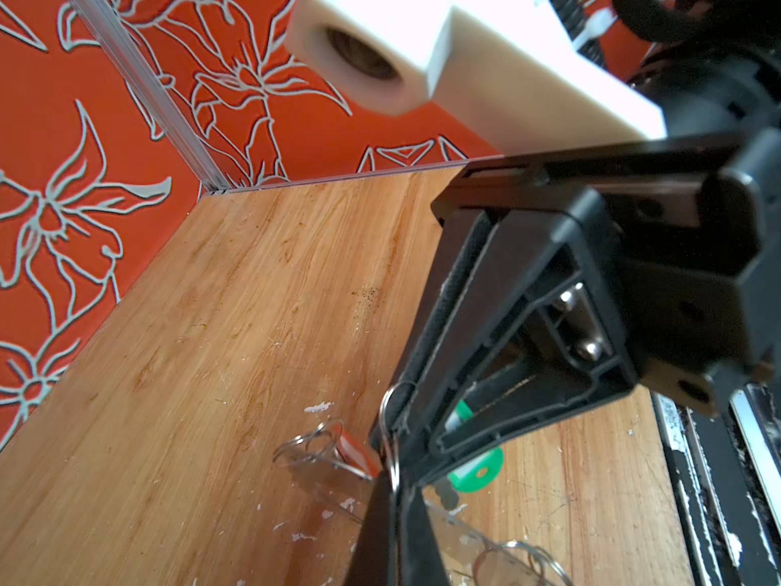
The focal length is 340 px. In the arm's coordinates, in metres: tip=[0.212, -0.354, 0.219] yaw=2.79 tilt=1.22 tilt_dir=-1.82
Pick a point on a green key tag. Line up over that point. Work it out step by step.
Green key tag: pixel (470, 478)
Spot straight below the gripper: (472, 570)
Error right in the picture: about 0.019 m
Error up in the picture: about 0.010 m
Picture right, in the arm's axes = (cos(yaw), sin(yaw)) = (cos(2.79), sin(2.79)) = (-0.939, 0.344)
Picture up, in the arm's axes = (-sin(yaw), cos(yaw)) = (-0.344, -0.939)
Move = error right * picture right + error up * picture up = 0.019 * (-0.939, 0.344) + 0.010 * (-0.344, -0.939) = (-0.021, -0.003) m
Goal = tip + move = (0.212, -0.354) + (-0.021, -0.003) = (0.191, -0.357) m
Length of the move = sqrt((-0.021)^2 + (-0.003)^2) = 0.021 m
Lined up already (within 0.02 m)? 0.021 >= 0.02, so no
